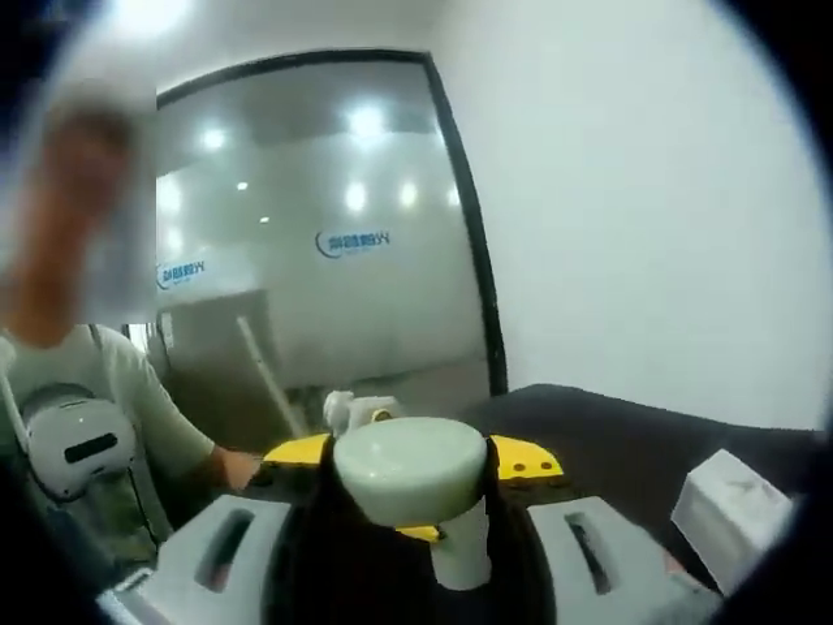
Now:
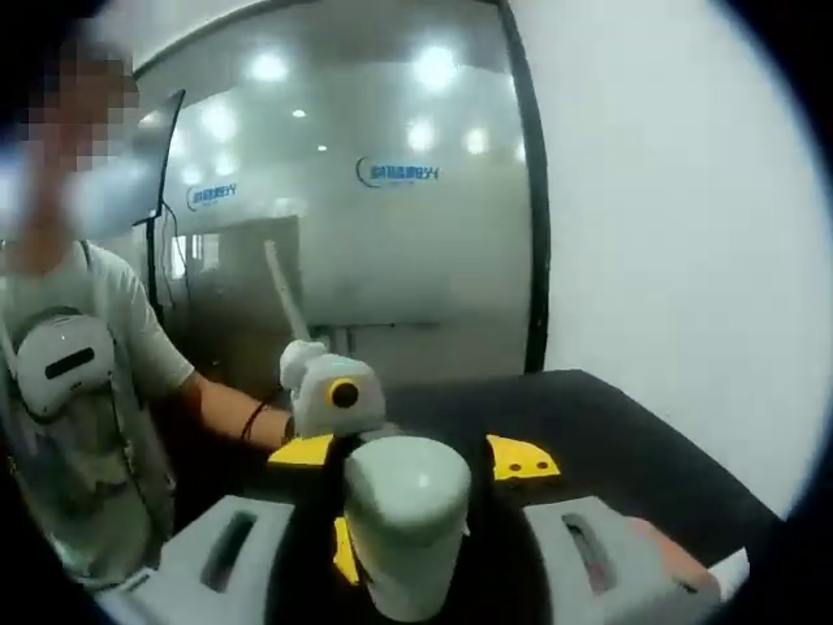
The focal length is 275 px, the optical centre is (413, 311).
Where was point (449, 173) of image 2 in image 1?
[398, 237]
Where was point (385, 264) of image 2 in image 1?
[352, 327]
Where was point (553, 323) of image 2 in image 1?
[509, 352]
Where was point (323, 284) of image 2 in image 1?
[296, 351]
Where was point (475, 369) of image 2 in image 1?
[448, 407]
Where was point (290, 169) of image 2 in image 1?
[254, 245]
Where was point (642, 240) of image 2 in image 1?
[572, 264]
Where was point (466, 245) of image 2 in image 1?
[421, 299]
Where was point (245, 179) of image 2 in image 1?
[210, 256]
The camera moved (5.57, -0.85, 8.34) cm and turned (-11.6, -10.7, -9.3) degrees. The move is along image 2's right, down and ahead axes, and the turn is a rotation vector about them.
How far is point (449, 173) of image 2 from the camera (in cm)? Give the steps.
In image 1: (398, 237)
Lens distortion: too large to triangulate
Depth ~ 72.7 cm
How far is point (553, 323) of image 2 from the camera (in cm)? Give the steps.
In image 1: (509, 352)
Lens distortion: too large to triangulate
Depth ~ 75.6 cm
